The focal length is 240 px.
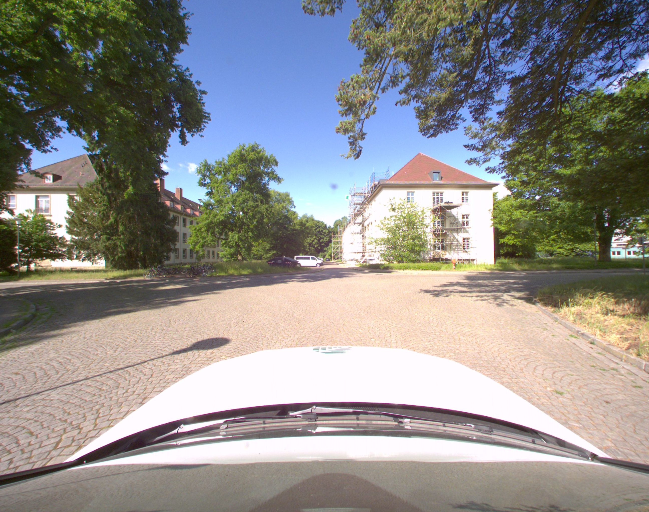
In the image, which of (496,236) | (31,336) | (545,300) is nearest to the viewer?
(31,336)

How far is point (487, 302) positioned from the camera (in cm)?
826

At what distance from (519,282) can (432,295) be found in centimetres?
840

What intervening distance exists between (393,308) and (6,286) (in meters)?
27.3

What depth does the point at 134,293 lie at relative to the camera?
11.9 metres

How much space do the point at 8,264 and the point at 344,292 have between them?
35.0 meters

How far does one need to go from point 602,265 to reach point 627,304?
2683cm

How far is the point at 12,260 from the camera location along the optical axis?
23421mm

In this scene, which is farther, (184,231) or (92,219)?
(184,231)

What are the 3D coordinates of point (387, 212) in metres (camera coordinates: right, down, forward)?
(8.70, -6.18, 35.87)

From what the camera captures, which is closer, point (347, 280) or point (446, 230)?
point (347, 280)

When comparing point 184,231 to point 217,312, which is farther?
point 184,231

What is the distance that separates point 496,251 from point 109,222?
192 feet

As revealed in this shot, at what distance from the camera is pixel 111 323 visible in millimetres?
6180

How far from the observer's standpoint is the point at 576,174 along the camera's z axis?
5.50 m

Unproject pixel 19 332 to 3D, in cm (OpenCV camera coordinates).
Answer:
(-743, 185, 582)

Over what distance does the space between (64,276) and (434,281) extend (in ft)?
103

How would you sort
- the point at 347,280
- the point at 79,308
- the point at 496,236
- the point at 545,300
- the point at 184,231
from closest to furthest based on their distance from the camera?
the point at 545,300
the point at 79,308
the point at 347,280
the point at 496,236
the point at 184,231

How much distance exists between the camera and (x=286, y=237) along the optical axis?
193 ft

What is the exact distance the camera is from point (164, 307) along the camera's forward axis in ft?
26.9

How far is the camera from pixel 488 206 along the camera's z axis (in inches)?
1432

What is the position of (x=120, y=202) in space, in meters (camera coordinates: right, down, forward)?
(-25.26, -6.27, 29.45)

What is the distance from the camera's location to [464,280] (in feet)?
50.7
